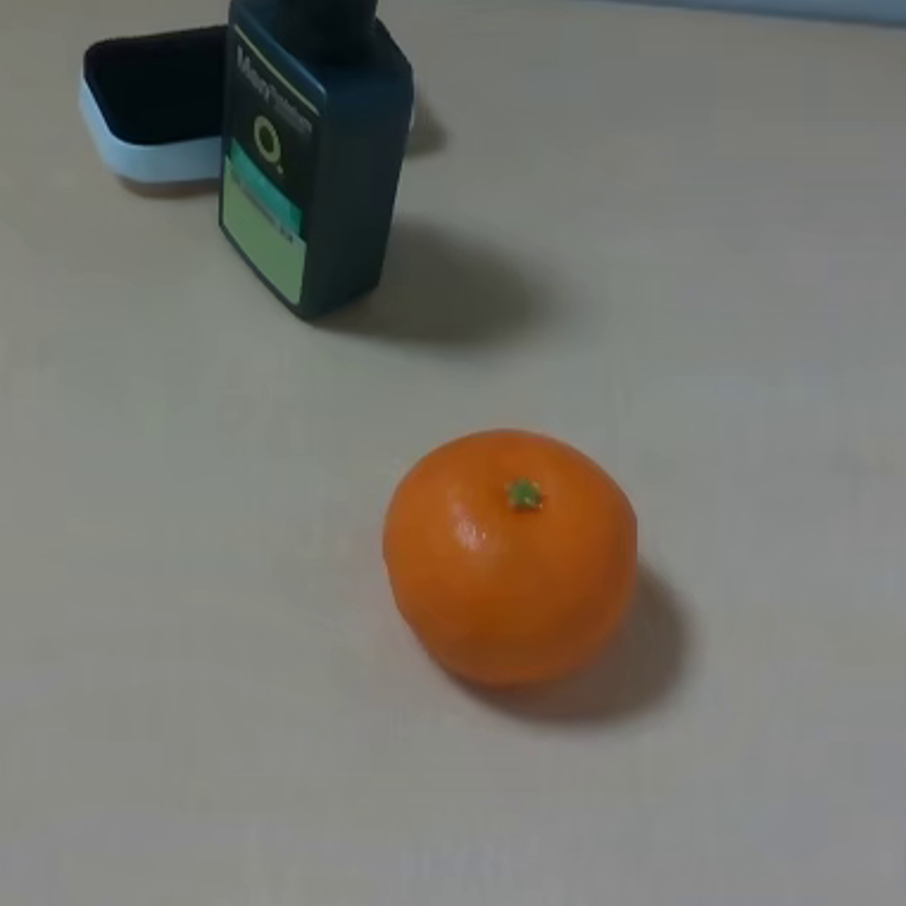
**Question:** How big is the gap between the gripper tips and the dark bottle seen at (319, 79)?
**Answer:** 35.7 cm

